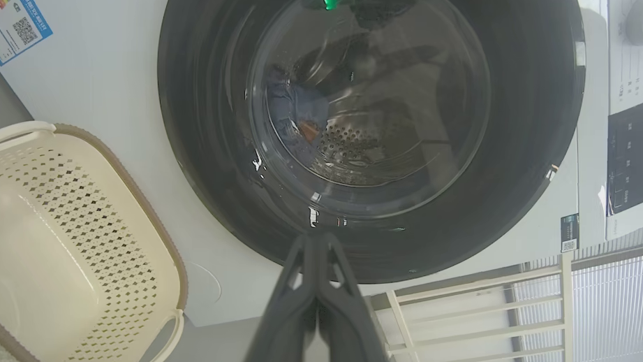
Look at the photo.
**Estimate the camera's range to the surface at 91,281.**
47.1 cm

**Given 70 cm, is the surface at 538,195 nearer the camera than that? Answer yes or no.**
Yes

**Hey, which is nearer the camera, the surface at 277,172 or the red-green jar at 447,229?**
I'd need a view that shows the red-green jar, and this one doesn't.

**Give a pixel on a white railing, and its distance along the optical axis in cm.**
472,329, 128.1 cm

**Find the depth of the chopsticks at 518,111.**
I can't spot any chopsticks.

